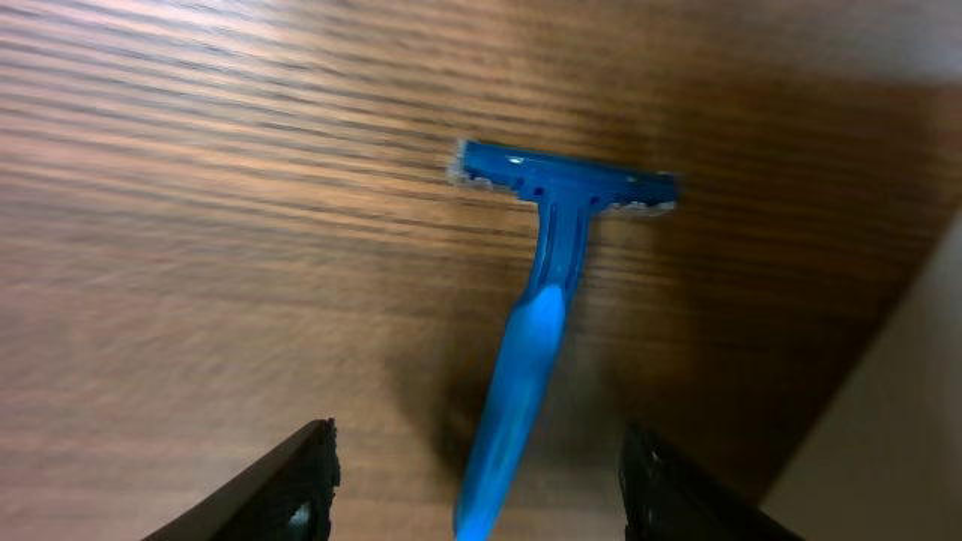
Operator: How far should you strafe to line up with the blue razor?
Robot: 1.8 cm right
Operator: Operator here: in the gripper camera, should I jog up or down to aim at the blue razor?
Robot: up
Operator: How much more forward travel do the fingers need to be level with the blue razor?
Robot: 1.8 cm
